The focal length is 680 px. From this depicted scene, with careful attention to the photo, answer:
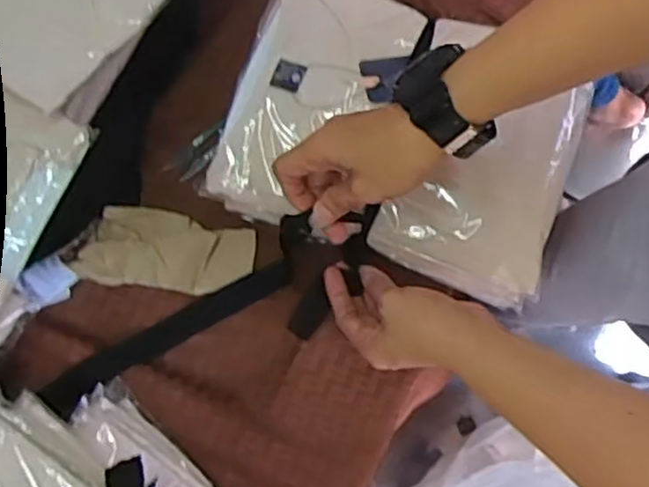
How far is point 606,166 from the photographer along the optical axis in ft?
4.049

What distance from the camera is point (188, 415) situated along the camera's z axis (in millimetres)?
565

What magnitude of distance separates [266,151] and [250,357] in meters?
0.177

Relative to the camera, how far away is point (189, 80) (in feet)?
2.098

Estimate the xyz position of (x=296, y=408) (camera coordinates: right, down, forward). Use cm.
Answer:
(-2.4, 13.7, 57.1)

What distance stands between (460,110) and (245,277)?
0.888 ft

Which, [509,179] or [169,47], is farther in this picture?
[169,47]

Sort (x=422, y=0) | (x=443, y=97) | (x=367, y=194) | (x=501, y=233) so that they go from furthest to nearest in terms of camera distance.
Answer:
1. (x=422, y=0)
2. (x=501, y=233)
3. (x=367, y=194)
4. (x=443, y=97)

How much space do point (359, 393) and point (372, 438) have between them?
0.125 feet

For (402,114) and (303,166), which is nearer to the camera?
(402,114)

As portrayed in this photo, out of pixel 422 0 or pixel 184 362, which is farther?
pixel 422 0

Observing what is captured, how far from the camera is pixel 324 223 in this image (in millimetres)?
493

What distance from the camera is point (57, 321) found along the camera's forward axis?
58.2cm

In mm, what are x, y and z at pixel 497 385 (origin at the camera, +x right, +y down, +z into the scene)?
(108, 88, 424)

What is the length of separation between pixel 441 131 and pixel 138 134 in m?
0.320

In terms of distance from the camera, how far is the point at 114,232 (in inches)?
23.50

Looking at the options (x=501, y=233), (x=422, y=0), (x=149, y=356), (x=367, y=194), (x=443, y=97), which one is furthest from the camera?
(x=422, y=0)

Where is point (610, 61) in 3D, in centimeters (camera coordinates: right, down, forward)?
(15.4, -9.8, 36.8)

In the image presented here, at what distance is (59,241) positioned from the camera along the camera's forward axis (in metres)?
0.586

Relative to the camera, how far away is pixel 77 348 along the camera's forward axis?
0.578m

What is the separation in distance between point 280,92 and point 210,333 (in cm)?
21.4

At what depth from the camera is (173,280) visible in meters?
0.597

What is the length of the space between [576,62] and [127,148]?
0.398 meters
